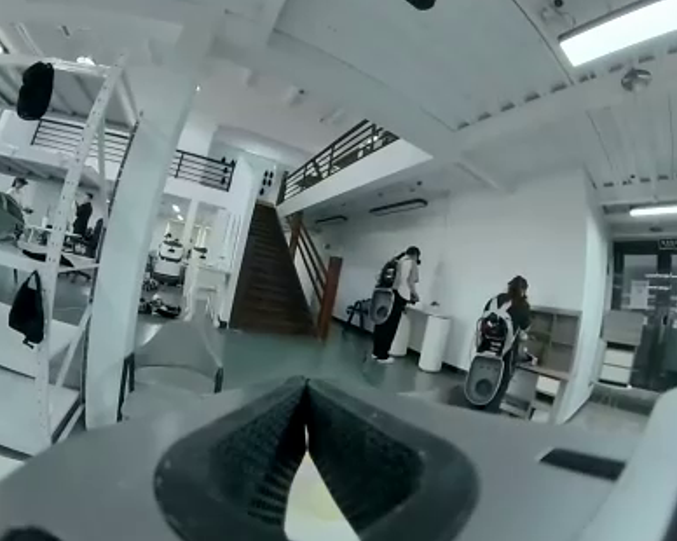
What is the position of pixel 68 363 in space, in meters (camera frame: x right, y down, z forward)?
(-1.274, 0.494, 0.859)

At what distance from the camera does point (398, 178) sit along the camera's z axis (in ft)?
10.571

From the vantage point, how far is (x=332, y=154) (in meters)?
4.756

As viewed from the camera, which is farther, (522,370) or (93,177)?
(522,370)

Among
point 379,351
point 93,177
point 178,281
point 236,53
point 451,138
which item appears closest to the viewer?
point 93,177

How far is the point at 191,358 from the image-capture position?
4.334 ft

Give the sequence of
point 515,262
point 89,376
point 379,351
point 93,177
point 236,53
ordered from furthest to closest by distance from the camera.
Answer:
point 379,351 > point 515,262 > point 236,53 > point 89,376 > point 93,177

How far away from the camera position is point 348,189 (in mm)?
3812

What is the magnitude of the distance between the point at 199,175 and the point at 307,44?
5306 mm

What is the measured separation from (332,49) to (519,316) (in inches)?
101.48

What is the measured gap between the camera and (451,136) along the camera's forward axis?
7.855 feet

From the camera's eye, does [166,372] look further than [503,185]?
No

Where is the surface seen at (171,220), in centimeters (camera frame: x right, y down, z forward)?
(-402.4, -117.5, 553.5)

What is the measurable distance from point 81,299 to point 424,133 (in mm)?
4598

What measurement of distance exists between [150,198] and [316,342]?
9.416 ft

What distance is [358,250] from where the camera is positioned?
5.157 metres

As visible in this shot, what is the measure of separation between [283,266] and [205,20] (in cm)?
380.6

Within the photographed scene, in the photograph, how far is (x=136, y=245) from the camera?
44.82 inches

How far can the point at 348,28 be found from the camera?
1380mm

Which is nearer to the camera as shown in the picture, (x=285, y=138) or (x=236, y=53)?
(x=236, y=53)

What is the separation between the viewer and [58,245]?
0.644m

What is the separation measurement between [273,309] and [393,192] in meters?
2.651

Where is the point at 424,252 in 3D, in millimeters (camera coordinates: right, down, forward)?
(1319, -267, 3984)
